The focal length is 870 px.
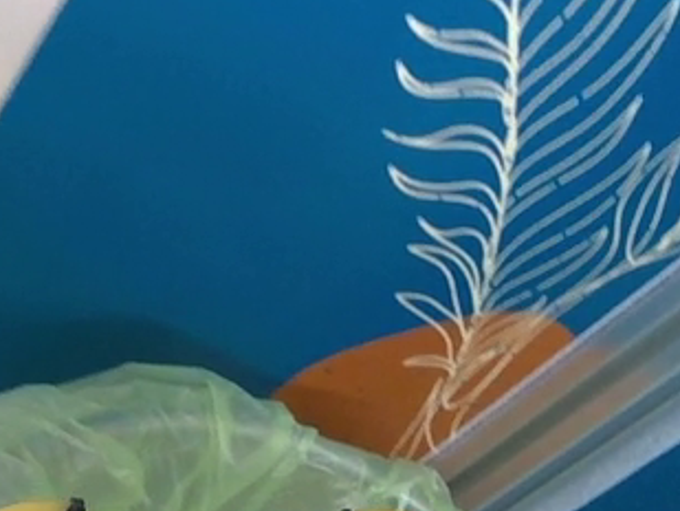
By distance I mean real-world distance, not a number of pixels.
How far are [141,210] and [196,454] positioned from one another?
2.70 inches

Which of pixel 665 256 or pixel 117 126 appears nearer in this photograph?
pixel 117 126

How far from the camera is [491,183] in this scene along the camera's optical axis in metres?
0.276

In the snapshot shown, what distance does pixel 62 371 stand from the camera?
10.83 inches

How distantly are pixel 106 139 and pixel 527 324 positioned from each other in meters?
0.191

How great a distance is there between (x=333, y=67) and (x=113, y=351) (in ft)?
0.394

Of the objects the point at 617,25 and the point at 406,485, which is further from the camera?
the point at 406,485

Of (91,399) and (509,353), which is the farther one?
(509,353)

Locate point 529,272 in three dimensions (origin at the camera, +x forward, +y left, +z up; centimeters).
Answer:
(31.8, -6.5, -0.6)

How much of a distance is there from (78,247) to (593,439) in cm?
23.2

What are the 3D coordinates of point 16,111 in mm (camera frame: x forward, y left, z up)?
(200, 78, 35)

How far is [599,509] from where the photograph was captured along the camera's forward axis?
1.236 feet

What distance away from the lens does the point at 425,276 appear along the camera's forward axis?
30.0 cm

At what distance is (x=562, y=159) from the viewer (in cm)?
27.9

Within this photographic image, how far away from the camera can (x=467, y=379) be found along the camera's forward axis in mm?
360

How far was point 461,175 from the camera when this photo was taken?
0.268 m

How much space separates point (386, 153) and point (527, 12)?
0.171 ft

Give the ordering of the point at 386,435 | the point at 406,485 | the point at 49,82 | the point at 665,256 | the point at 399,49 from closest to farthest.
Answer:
the point at 49,82 → the point at 399,49 → the point at 406,485 → the point at 665,256 → the point at 386,435

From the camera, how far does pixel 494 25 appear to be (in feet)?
0.754

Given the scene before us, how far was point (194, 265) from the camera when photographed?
25.9cm

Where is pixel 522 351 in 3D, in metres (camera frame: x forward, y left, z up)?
(0.357, -0.070, -0.037)

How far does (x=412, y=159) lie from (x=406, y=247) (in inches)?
1.50

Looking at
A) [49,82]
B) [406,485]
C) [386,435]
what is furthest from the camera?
[386,435]
